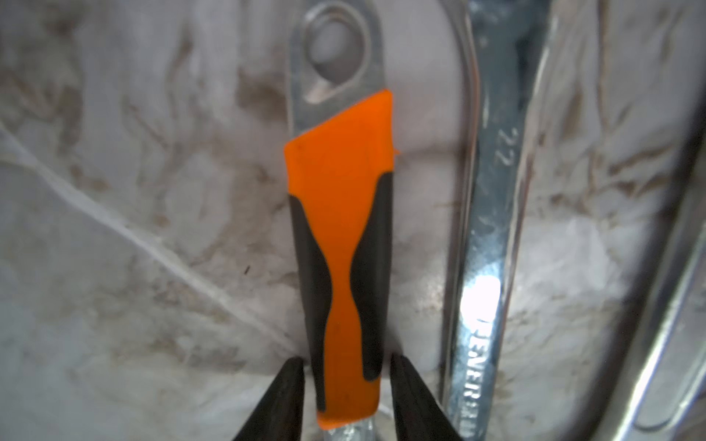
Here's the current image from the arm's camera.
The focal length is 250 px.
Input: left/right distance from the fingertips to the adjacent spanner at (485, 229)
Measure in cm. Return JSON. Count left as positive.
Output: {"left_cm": -4.0}
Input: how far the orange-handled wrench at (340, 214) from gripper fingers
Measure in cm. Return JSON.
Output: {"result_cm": 6.4}
